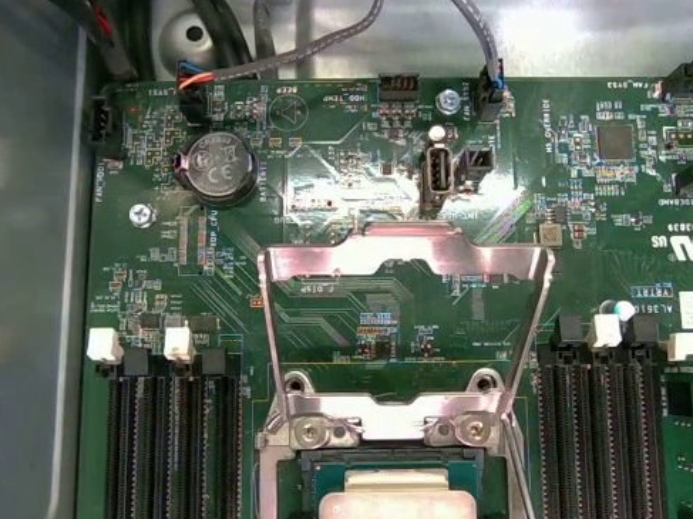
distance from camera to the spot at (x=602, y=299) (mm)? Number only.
167
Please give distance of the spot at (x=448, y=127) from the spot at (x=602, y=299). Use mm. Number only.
70
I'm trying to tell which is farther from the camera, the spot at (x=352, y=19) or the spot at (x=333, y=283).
spot at (x=352, y=19)
